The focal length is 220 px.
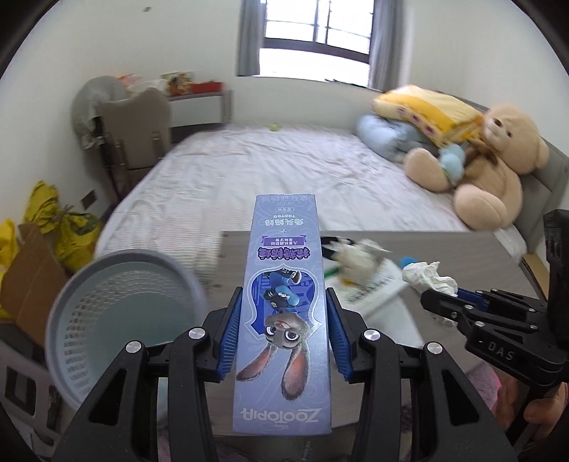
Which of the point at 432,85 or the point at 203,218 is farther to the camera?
the point at 432,85

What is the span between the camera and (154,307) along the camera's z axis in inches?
13.11

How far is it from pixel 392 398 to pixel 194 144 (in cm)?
124.7

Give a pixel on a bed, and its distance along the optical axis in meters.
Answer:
(284, 167), 0.848 meters

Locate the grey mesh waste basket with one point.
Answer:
(117,295)

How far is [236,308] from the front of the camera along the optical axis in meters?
0.100

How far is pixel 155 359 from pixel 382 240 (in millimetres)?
402

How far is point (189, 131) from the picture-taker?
4.131 feet

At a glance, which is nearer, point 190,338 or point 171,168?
point 190,338

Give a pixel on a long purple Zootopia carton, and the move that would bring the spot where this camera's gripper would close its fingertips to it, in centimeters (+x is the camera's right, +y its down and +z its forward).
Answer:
(284, 302), offset (0.0, -0.3, -2.8)

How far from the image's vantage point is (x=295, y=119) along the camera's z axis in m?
1.579

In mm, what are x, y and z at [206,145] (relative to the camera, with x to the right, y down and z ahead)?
(-408, -484, 1018)

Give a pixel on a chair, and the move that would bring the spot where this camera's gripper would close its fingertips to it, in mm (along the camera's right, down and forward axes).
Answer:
(134, 124), offset (-826, -657, 737)

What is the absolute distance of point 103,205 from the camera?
1249mm

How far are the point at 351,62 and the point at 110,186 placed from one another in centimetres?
240.8

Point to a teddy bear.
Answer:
(491, 160)

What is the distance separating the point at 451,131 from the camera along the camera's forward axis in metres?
0.821

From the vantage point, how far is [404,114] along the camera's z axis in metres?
1.027

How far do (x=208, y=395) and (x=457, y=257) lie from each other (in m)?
0.509

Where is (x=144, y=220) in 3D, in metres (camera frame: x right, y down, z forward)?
(-0.390, -0.048, 0.516)

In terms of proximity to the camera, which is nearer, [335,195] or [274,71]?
[335,195]

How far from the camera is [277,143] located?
1.109 m
